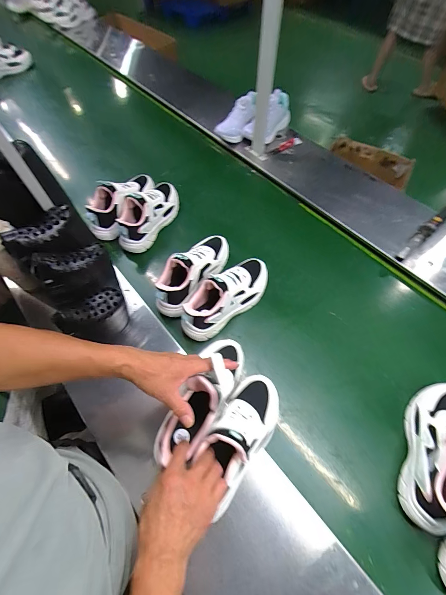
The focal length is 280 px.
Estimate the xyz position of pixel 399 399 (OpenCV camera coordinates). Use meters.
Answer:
(0.369, 0.212, 0.584)

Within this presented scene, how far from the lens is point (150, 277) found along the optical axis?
85.8 centimetres

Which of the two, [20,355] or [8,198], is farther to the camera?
[8,198]

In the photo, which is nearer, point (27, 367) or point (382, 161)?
point (27, 367)

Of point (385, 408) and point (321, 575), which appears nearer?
point (321, 575)

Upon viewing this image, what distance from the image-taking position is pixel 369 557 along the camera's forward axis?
0.47m

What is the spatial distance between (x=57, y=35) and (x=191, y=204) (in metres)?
1.50

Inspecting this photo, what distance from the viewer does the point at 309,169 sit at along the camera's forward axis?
92.1cm

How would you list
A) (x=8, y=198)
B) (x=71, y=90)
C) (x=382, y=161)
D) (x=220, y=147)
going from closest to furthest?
(x=8, y=198) < (x=220, y=147) < (x=382, y=161) < (x=71, y=90)

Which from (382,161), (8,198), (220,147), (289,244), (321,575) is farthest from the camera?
(382,161)

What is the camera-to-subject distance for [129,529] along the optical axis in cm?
42.2

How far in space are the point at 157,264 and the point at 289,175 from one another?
0.51 m

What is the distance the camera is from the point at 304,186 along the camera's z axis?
89.2cm

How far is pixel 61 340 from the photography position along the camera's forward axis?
14.62 inches

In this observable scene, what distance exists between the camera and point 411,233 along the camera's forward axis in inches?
30.01

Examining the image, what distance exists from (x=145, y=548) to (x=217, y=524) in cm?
18.0

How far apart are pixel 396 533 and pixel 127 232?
0.84m

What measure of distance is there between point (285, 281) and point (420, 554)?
22.45 inches

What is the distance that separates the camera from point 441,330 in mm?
657

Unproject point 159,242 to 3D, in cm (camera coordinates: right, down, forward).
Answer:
(-18.7, -16.0, 82.0)

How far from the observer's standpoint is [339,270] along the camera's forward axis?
0.74 metres

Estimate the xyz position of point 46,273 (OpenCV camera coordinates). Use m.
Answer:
(-0.342, -0.046, 0.542)

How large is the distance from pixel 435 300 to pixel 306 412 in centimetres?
43.6
